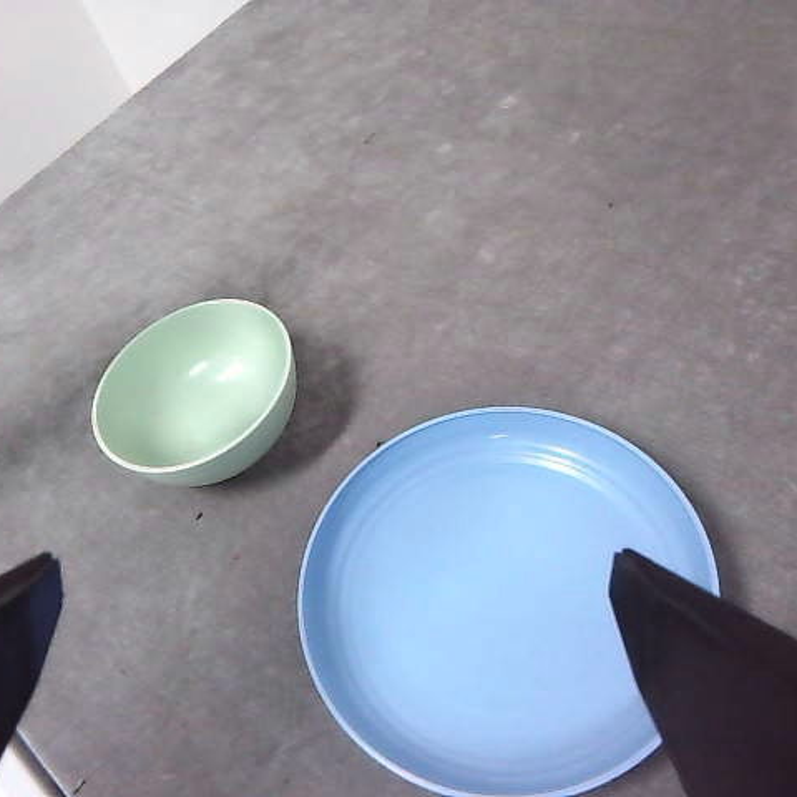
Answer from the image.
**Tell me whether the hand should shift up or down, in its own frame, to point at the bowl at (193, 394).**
Down

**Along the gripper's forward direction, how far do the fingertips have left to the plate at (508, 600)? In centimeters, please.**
20.9 cm

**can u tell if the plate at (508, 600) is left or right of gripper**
Right

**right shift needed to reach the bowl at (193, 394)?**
No

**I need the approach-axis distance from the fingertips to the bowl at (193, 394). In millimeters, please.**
385 mm

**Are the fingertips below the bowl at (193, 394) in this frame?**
Yes

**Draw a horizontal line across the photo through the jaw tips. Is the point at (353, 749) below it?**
Yes

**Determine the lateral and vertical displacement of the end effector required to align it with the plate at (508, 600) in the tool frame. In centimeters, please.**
8.7 cm to the right, 16.0 cm down

